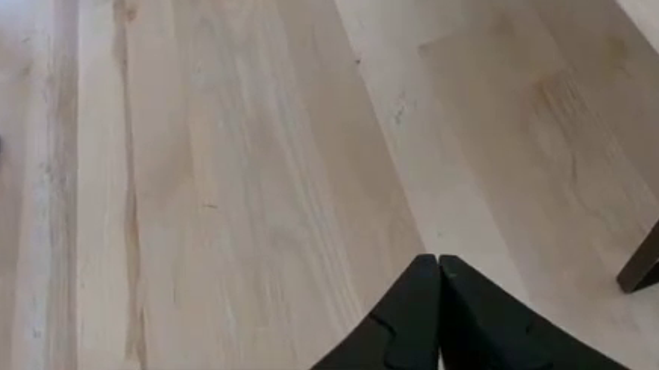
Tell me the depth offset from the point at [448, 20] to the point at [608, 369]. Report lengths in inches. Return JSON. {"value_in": -12.7}
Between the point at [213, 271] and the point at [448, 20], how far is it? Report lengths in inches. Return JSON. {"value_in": 10.1}
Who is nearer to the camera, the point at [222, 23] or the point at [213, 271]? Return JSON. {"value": "point at [213, 271]"}
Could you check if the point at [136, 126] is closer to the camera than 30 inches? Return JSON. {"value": true}
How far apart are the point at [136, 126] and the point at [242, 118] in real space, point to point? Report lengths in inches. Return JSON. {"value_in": 3.6}
